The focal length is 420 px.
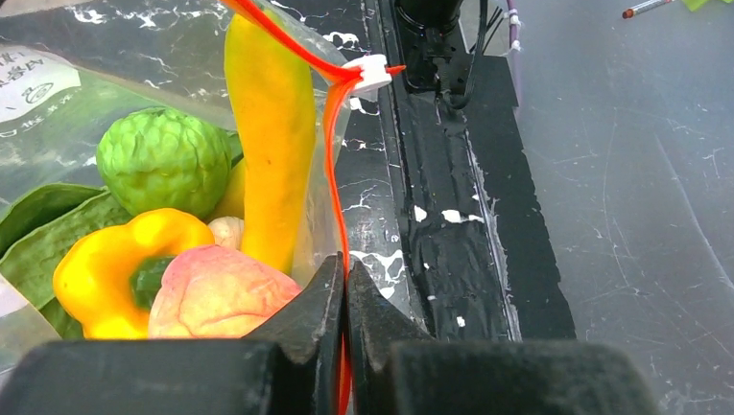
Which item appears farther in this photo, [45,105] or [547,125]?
[547,125]

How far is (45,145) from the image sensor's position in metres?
0.320

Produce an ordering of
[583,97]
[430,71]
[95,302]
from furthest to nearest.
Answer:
[583,97], [430,71], [95,302]

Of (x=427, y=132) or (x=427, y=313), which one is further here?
(x=427, y=132)

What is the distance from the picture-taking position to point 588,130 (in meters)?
0.426

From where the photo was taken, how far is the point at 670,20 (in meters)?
0.524

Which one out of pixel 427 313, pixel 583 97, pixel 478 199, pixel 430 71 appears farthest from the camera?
pixel 583 97

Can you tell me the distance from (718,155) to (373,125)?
368 mm

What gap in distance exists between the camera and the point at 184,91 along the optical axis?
0.362 m

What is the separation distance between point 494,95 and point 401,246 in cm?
19.3

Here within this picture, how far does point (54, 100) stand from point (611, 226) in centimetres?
50.0

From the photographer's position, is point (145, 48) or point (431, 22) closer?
point (145, 48)

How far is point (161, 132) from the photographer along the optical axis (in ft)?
0.680

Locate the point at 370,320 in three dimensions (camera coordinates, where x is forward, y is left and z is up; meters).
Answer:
(0.090, -0.001, -0.025)

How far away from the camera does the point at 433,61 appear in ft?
1.363

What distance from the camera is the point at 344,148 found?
36.7 centimetres

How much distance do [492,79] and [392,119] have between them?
0.121 m

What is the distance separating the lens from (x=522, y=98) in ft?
1.402

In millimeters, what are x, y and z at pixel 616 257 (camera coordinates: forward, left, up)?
(372, -221, -44)

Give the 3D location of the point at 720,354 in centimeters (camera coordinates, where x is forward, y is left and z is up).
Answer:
(35.2, -29.7, -12.4)

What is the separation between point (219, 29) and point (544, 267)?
0.370 meters

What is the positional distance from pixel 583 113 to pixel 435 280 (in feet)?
0.819

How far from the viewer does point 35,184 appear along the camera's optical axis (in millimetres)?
306
